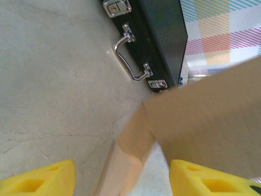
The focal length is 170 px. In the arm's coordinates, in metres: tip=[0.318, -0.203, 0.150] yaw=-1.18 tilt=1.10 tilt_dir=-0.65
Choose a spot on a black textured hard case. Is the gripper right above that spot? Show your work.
Black textured hard case: pixel (162, 34)
Where the gripper would land: (3, 143)
Gap right in the picture ~ 0.232 m
Gap up in the picture ~ 0.168 m
Picture right, in the arm's axes = (cos(yaw), sin(yaw)) = (cos(-1.18), sin(-1.18)) = (0.381, -0.925)
Picture up, in the arm's axes = (-sin(yaw), cos(yaw)) = (0.925, 0.381)
Move = gap right * picture right + gap up * picture up = 0.232 * (0.381, -0.925) + 0.168 * (0.925, 0.381) = (0.244, -0.151) m
Target = tip + move = (0.318, -0.203) + (0.244, -0.151) = (0.562, -0.354) m
Distance to move = sqrt(0.244**2 + (-0.151)**2) = 0.287 m
Lined up (within 0.02 m)? 0.287 >= 0.02, so no
